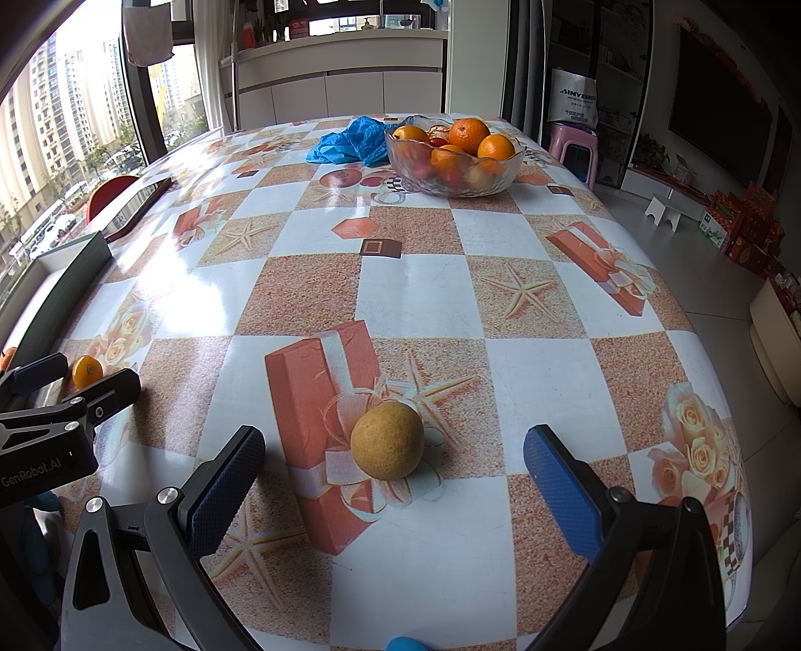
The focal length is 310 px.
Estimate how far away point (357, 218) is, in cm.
21.5
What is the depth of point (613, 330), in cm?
14.4
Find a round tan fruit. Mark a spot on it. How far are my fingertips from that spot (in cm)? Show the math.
Where the fingertips would meet: at (395, 427), depth ~ 12.9 cm
Round tan fruit: at (386, 441), depth ~ 9.3 cm
Ahead = object depth - fingertip depth = 9.3 - 12.9 = -3.6 cm
Right of the fingertips ~ -0.3 cm
Down from the fingertips ~ -0.5 cm
Distance = sqrt(ahead**2 + right**2 + down**2) = sqrt((-3.6)**2 + (-0.3)**2 + (-0.5)**2) = 3.6 cm
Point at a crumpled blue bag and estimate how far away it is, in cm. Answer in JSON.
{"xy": [350, 145], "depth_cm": 28.6}
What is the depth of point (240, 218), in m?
0.229
